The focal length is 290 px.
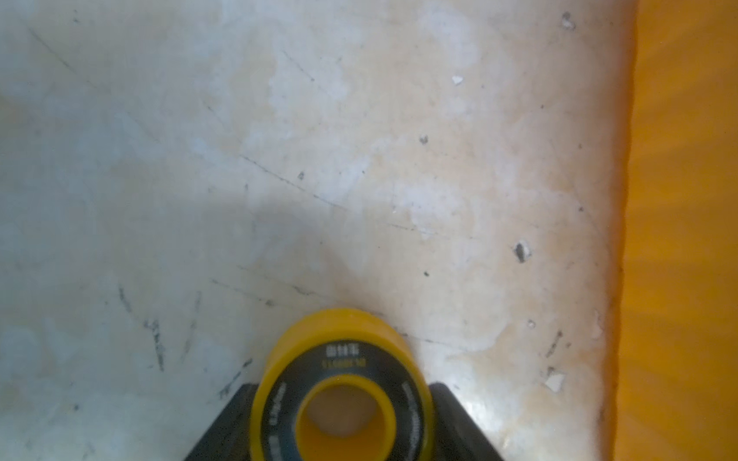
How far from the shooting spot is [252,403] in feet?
0.242

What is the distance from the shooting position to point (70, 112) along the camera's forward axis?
0.091 meters

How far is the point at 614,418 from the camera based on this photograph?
111 mm

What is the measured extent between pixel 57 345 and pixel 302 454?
90mm

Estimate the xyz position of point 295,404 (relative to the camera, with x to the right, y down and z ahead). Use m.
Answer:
(-0.019, 0.041, 0.073)

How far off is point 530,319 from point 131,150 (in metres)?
0.149

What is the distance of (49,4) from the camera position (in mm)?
90

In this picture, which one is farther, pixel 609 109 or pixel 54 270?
pixel 609 109

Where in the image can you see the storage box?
(702,240)

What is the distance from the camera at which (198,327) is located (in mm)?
95

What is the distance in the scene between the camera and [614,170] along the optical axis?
0.366ft

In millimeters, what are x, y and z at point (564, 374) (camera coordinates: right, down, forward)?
(70, 49, 110)

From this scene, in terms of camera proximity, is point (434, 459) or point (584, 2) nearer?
point (434, 459)

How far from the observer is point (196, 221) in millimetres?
95

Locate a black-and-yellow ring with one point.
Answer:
(341, 359)

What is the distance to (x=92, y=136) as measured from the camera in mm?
92

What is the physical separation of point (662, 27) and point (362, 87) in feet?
0.308

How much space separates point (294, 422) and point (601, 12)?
0.163 meters
